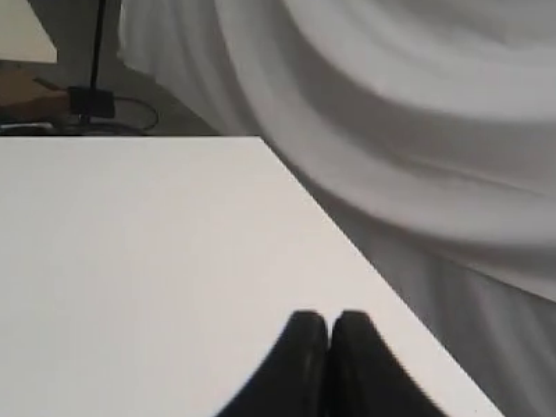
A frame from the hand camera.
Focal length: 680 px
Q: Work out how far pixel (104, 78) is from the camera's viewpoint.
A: approximately 3.08 meters
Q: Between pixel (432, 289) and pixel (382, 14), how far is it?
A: approximately 0.60 meters
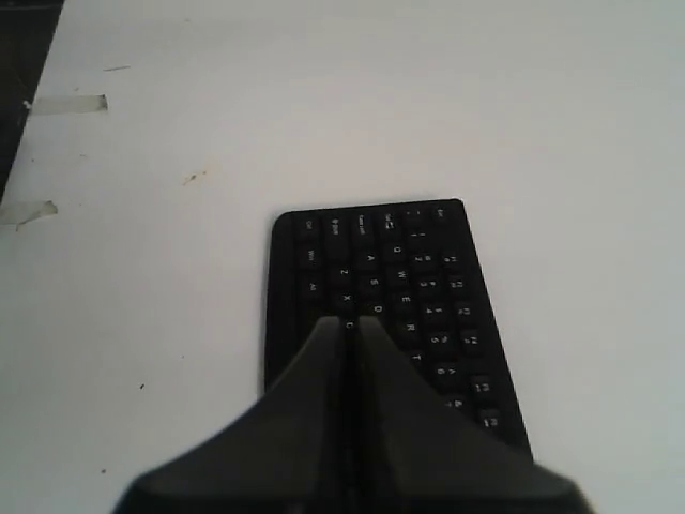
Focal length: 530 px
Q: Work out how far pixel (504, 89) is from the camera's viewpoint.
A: approximately 0.47 meters
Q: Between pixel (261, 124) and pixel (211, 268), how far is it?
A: approximately 0.14 meters
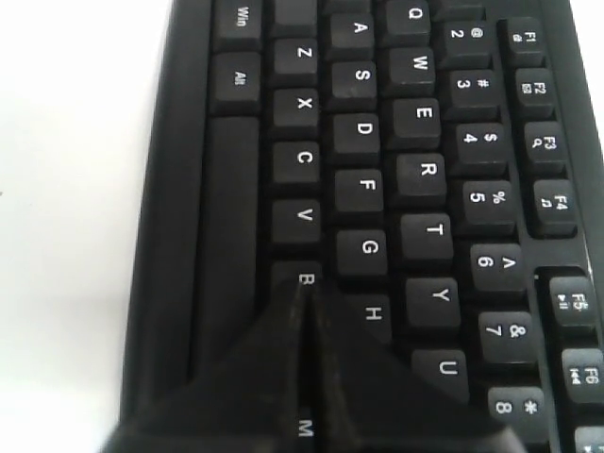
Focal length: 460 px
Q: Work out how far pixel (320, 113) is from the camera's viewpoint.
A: approximately 0.15 meters
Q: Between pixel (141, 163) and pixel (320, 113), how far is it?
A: approximately 0.07 meters
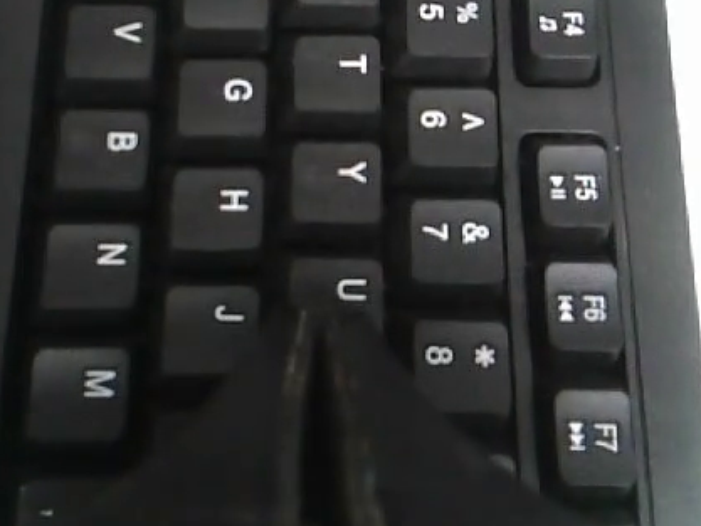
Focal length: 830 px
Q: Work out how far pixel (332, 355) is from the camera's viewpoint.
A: approximately 0.10 meters
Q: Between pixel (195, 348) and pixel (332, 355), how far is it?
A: approximately 0.03 meters
